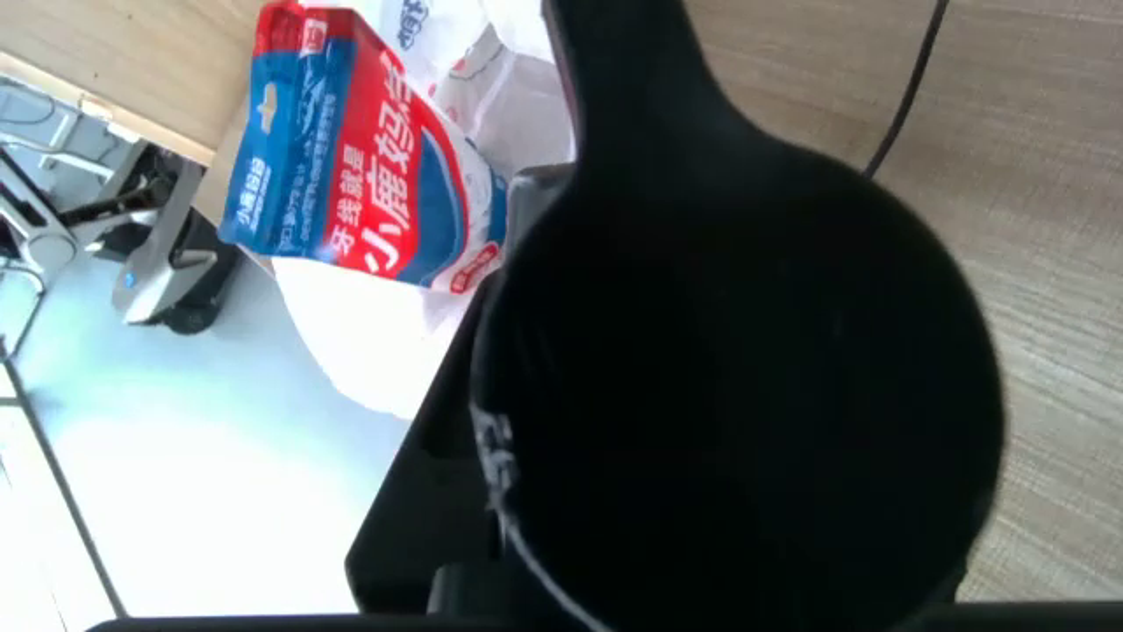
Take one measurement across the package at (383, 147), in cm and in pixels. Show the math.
Physical size ~ 15.0 cm
Endpoints: (248, 122), (488, 167)
Size in pixels = sqrt((488 - 248)**2 + (167 - 122)**2) = 244 px
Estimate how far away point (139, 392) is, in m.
1.915
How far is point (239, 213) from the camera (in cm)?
27.5
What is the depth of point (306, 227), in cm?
28.7
